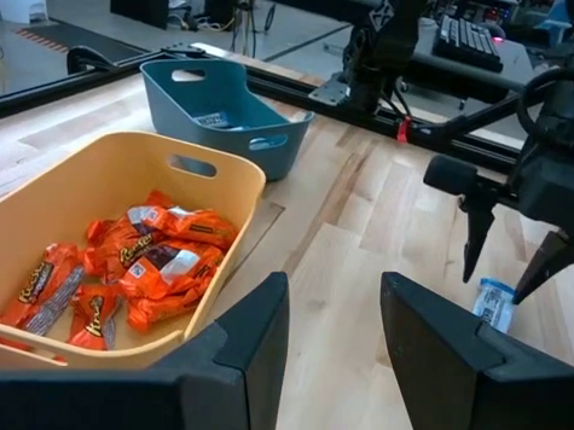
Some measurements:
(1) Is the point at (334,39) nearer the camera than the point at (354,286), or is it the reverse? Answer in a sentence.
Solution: When the point at (334,39) and the point at (354,286) are compared by distance to the camera, the closer is the point at (354,286).
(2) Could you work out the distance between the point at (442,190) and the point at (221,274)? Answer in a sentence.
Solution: The vector from the point at (442,190) to the point at (221,274) has a length of 19.7 cm.
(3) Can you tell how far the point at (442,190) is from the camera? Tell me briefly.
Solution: The point at (442,190) sits 33.0 cm from the camera.
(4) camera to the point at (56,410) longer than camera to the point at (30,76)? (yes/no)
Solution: No
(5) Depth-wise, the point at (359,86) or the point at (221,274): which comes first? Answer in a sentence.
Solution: In the depth comparison of the point at (359,86) and the point at (221,274), the closer one is the point at (221,274).
